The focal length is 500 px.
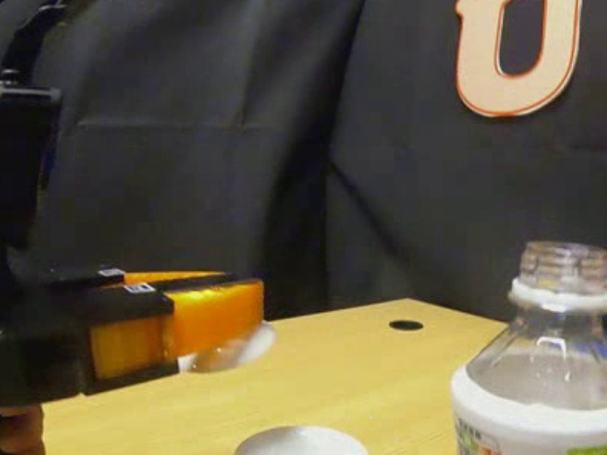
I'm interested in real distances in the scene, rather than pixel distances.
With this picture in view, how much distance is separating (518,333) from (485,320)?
2.243 feet

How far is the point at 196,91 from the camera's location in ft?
3.59

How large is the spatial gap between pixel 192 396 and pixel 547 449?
46.9 centimetres

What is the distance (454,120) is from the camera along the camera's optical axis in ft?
2.69

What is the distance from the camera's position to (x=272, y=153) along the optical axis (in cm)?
106.4

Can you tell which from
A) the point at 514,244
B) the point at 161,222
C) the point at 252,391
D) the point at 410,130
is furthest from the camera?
the point at 161,222

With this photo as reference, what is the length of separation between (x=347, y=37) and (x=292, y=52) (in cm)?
16.5

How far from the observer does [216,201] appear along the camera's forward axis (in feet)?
3.54

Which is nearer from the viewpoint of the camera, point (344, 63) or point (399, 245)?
point (399, 245)

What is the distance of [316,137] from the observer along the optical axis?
112.5cm

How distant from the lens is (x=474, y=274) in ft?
2.51

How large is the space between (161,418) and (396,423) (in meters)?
0.23

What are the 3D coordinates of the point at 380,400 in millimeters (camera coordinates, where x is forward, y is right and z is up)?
(462, 69, -193)

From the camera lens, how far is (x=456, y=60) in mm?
837

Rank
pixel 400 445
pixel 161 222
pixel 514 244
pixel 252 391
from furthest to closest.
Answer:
pixel 161 222 > pixel 514 244 > pixel 252 391 > pixel 400 445

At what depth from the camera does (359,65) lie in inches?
43.94

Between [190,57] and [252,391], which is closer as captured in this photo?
[252,391]

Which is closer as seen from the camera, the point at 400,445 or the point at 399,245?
the point at 400,445

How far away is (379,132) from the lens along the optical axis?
1013 millimetres

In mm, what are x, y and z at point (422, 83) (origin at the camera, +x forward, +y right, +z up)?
(909, 205, 318)

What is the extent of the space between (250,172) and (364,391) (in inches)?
26.28

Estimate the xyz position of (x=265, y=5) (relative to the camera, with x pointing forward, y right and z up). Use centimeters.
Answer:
(104.1, -14.9, 56.3)

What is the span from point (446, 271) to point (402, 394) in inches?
15.45
